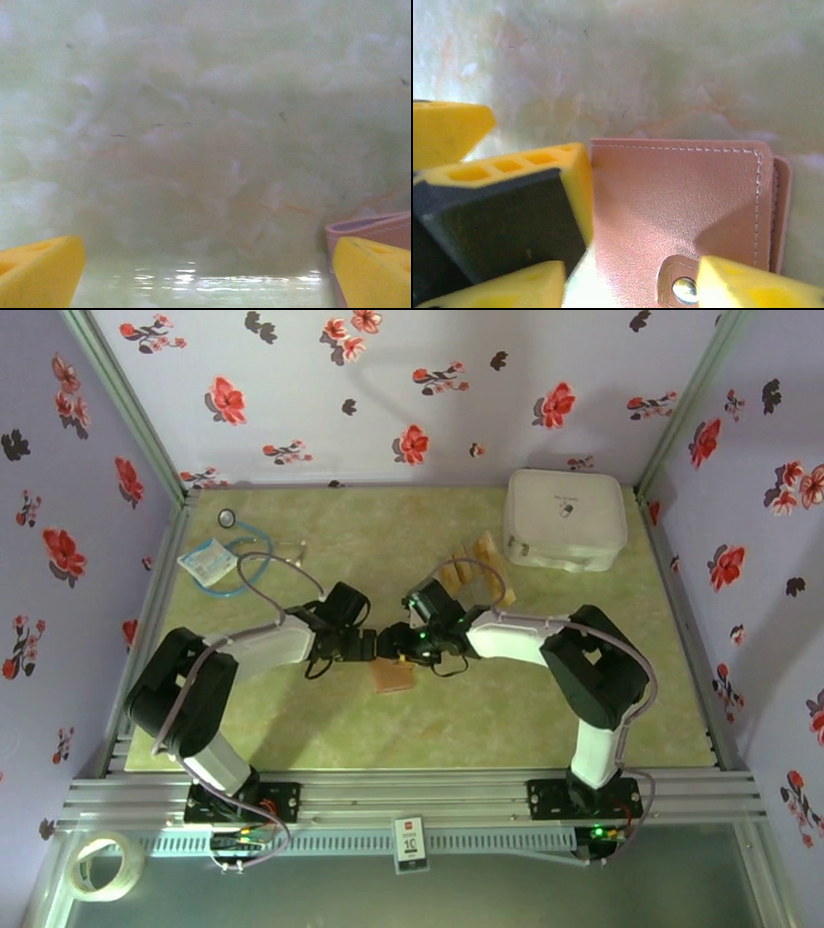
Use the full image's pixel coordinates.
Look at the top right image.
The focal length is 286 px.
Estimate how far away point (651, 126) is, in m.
0.117
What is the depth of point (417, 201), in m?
0.065
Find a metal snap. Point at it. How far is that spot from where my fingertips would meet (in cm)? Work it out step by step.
Where the fingertips would meet: pixel (630, 271), depth ≈ 9.3 cm
Metal snap: pixel (685, 289), depth ≈ 10.8 cm
Ahead = object depth - fingertip depth = 10.8 - 9.3 = 1.5 cm
Right of the fingertips ≈ 2.1 cm
Down from the fingertips ≈ 1.3 cm
Distance = sqrt(ahead^2 + right^2 + down^2) = sqrt(1.5^2 + 2.1^2 + 1.3^2) = 2.9 cm
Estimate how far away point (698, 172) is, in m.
0.098
